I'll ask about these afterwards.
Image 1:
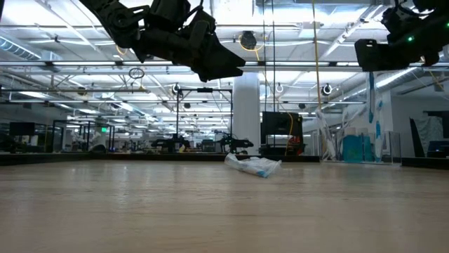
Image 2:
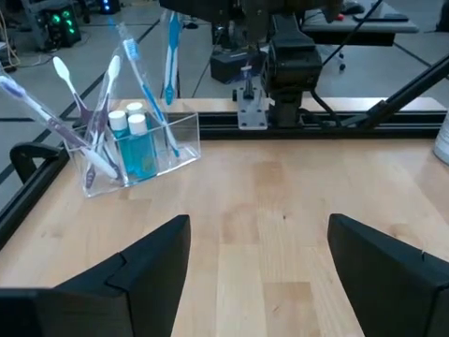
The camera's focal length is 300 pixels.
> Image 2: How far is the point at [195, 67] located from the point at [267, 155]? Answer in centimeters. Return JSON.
{"estimate_cm": 291}
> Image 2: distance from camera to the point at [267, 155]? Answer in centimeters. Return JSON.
{"estimate_cm": 49}
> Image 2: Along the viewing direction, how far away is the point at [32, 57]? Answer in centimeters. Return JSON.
{"estimate_cm": 380}
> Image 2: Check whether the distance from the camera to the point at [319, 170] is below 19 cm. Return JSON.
{"estimate": false}
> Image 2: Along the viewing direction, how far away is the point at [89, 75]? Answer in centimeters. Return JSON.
{"estimate_cm": 327}
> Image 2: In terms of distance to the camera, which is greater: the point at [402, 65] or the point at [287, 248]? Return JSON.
{"estimate": "point at [402, 65]"}
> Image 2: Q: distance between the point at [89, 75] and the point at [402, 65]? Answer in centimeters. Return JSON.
{"estimate_cm": 342}
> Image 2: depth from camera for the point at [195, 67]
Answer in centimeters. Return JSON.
{"estimate_cm": 318}
